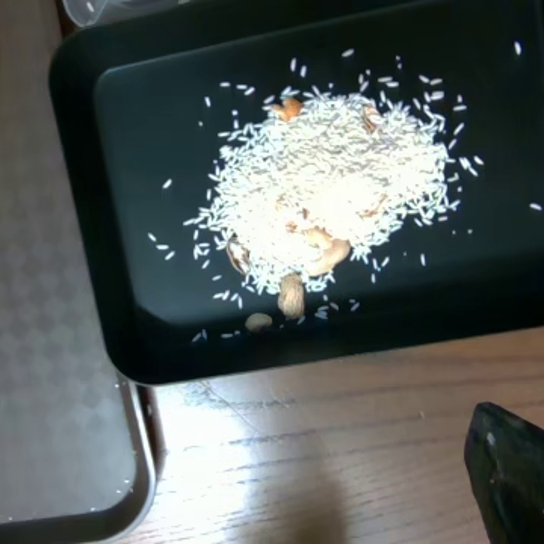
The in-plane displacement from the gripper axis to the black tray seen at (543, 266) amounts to 7.3 in right and 1.6 in down.
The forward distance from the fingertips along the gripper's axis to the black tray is 7.2 in.
